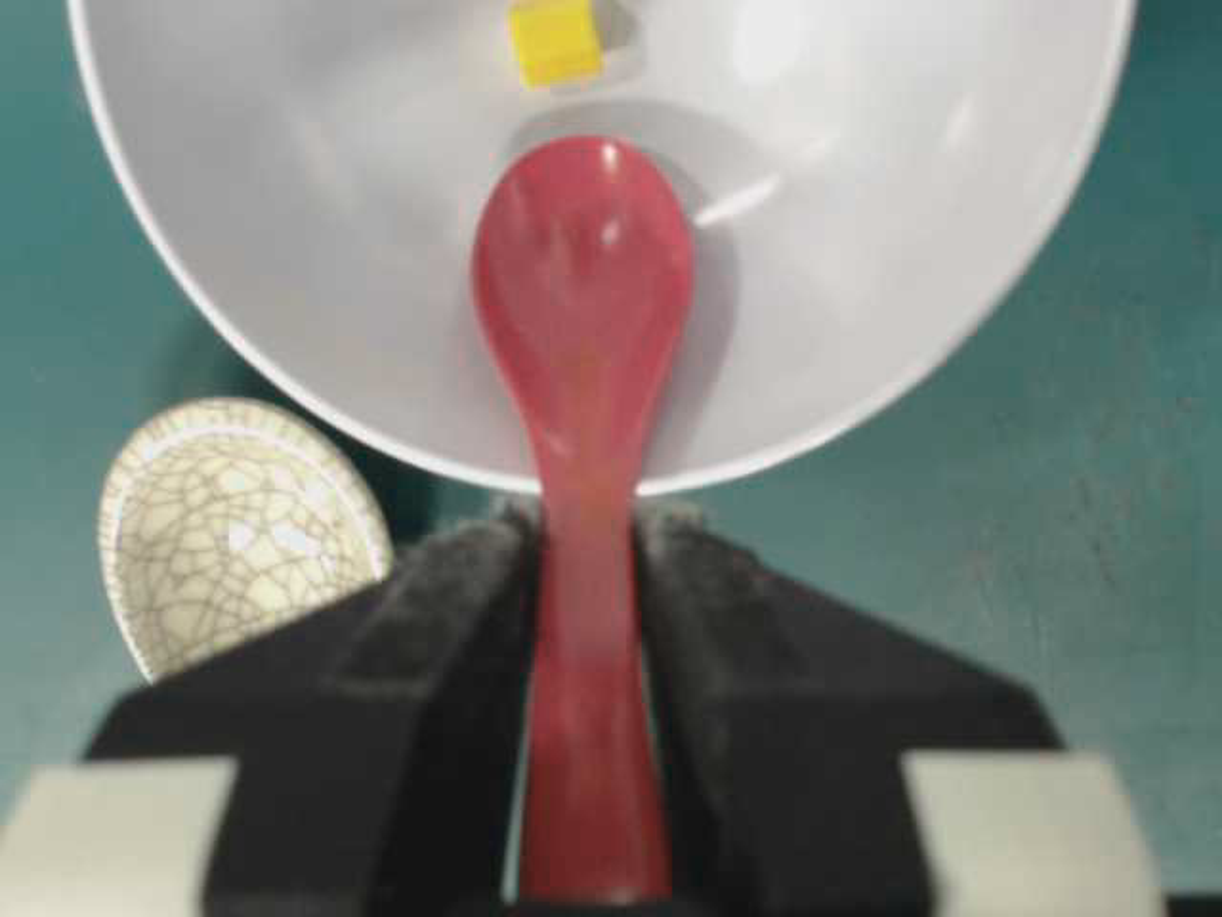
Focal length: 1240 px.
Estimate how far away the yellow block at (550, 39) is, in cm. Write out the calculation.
True size ≈ 1.5 cm
Opposite edges: (512, 46), (597, 32)
Size in the image = √((597 − 512)² + (46 − 32)²) = 86 px
Depth = focal length × true size / size in the image = 1240 × 1.5 / 86 = 21.6 cm
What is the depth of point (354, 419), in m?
0.20
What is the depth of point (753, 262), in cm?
22.2
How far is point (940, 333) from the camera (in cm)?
18.3
